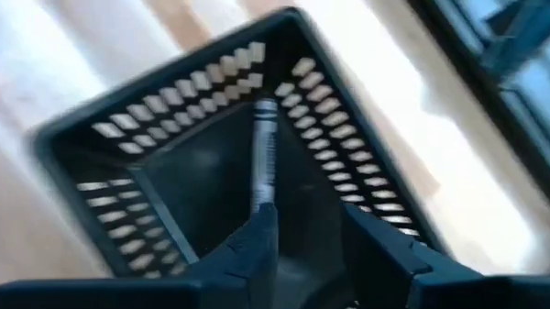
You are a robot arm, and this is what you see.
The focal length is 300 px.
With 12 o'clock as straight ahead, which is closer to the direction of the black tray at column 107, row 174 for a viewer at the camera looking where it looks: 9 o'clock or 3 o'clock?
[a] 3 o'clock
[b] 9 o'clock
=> [b]
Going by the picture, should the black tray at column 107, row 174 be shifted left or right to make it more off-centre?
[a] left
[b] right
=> [a]
